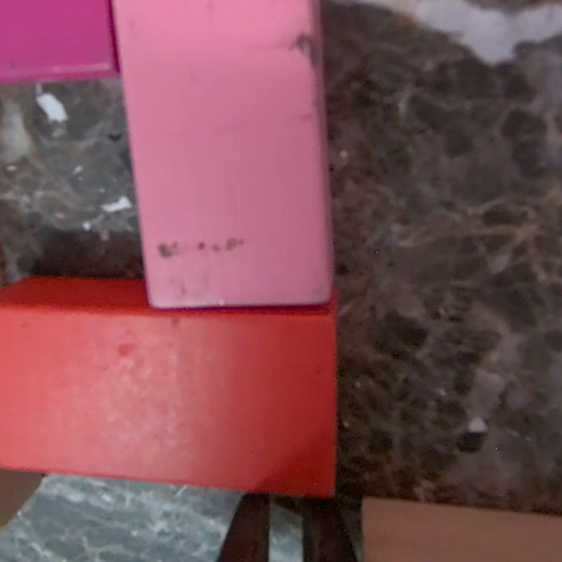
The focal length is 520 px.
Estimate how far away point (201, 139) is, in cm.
7.6
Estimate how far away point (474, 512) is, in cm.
9.5
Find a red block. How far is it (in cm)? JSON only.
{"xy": [125, 389], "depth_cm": 8.6}
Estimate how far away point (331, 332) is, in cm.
7.9
